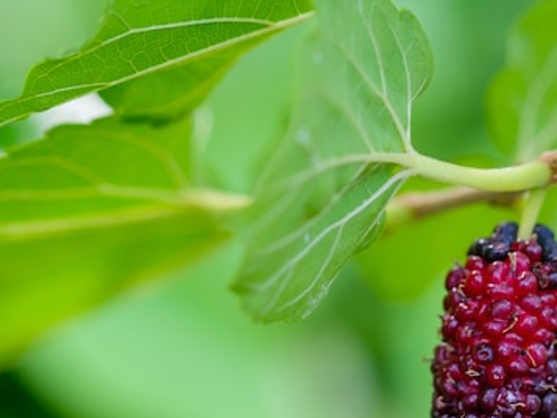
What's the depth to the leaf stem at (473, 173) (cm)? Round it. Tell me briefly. From the lens, the leaf stem at (473, 173) is about 15 centimeters away.
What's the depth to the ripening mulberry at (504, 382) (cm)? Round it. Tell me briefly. From the lens, the ripening mulberry at (504, 382) is about 15 centimeters away.
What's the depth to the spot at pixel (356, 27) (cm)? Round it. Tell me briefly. From the lens, the spot at pixel (356, 27) is about 14 centimeters away.
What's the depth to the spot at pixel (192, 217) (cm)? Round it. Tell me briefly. From the lens, the spot at pixel (192, 217) is about 20 centimeters away.
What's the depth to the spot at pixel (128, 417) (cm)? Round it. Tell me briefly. From the lens, the spot at pixel (128, 417) is about 27 centimeters away.
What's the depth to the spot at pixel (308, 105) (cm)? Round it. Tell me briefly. From the lens, the spot at pixel (308, 105) is about 13 centimeters away.
